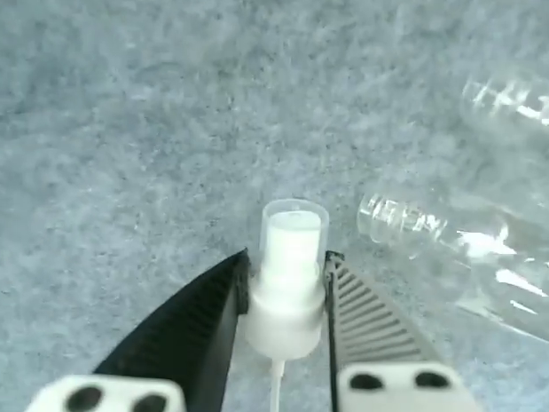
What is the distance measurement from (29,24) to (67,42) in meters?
0.011

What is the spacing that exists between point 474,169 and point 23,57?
0.467 ft

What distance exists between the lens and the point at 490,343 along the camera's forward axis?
0.575ft

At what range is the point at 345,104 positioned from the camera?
121mm

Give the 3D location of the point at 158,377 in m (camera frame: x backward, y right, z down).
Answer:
(-0.081, -0.023, 0.034)

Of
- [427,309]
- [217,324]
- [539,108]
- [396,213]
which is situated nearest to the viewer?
[217,324]

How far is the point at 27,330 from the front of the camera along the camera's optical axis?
0.586 feet

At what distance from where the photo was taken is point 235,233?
0.484 feet

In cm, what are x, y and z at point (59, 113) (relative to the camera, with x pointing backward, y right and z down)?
(-12.4, -6.7, -2.9)

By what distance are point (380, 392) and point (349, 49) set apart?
87 mm

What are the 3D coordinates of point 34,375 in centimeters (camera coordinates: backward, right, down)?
(-19.5, -11.7, 8.2)

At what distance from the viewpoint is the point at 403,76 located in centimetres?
11.6

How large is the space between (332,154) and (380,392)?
7.5cm

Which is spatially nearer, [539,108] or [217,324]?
[217,324]

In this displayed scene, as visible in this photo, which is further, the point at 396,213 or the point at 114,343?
the point at 114,343

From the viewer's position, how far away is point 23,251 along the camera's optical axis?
0.154 metres

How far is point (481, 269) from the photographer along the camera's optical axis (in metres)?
0.154

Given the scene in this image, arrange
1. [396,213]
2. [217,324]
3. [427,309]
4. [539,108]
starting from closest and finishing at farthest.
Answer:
[217,324] → [539,108] → [396,213] → [427,309]

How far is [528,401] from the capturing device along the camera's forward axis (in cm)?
19.6

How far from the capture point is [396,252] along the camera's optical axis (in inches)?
5.93

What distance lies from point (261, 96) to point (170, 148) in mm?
34

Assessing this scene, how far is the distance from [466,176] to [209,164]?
0.278 feet

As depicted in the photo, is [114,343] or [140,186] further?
[114,343]
